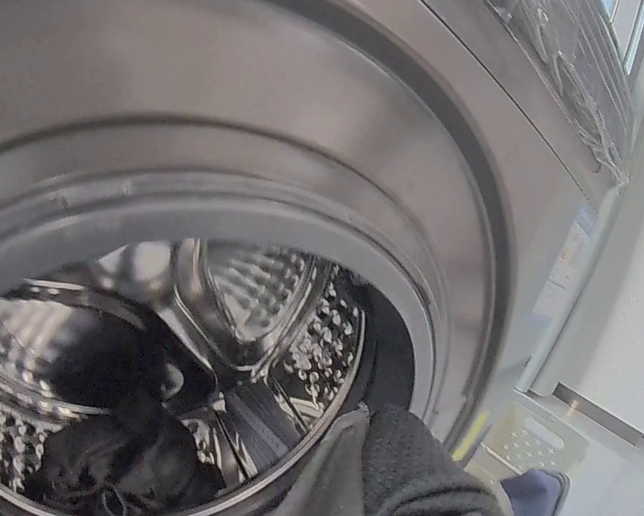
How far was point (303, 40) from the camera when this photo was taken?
0.414ft

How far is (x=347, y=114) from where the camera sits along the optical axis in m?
0.15

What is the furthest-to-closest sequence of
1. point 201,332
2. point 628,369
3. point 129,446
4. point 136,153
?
point 628,369 > point 201,332 > point 129,446 > point 136,153

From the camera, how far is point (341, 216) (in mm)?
162

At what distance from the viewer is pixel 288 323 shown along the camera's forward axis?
0.56 meters

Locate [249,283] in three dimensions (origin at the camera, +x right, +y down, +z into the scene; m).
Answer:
(-0.095, 0.035, 0.507)

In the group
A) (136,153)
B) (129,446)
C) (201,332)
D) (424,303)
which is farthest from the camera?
(201,332)

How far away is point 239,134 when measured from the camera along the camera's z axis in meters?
0.13

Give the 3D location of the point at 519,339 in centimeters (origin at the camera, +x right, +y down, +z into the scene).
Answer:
(16.8, 7.4, 30.3)

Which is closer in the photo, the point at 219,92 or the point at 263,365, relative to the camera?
the point at 219,92

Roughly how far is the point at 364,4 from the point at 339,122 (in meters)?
0.05

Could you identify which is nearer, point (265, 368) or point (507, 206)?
point (507, 206)

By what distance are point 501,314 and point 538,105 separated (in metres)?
0.16

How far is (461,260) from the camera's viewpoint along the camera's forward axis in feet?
0.75

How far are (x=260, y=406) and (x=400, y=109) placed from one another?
0.44m

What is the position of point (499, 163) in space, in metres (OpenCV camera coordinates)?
(0.098, -0.052, 0.194)

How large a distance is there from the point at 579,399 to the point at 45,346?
2468 mm

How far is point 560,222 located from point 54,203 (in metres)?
0.31

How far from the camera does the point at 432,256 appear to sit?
213 millimetres

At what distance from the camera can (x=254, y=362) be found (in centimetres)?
57.0

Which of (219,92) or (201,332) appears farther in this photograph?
(201,332)

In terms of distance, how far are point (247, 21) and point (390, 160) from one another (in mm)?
88

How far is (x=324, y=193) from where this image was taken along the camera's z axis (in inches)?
6.17
